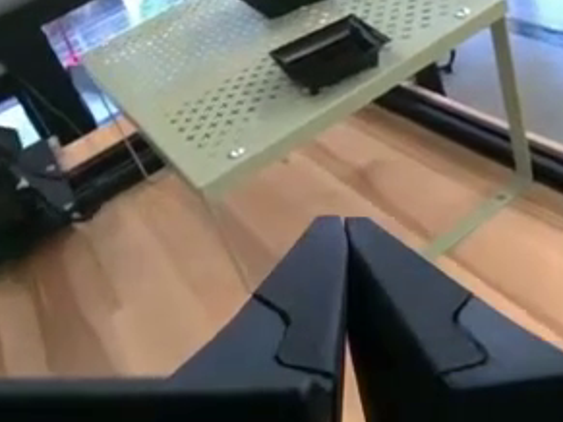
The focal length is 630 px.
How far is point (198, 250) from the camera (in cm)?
53.5
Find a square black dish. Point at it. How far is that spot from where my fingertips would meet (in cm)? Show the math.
Where the fingertips would meet: at (352, 242), depth ≈ 10.9 cm
Square black dish: at (337, 51), depth ≈ 37.9 cm
Ahead = object depth - fingertip depth = 37.9 - 10.9 = 27.0 cm
Right of the fingertips ≈ 1.7 cm
Down from the fingertips ≈ -6.9 cm
Total distance = √(ahead² + right² + down²) = √(27.0² + 1.7² + (-6.9)²) = 27.9 cm
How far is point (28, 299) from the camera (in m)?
0.56
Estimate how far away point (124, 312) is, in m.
0.50
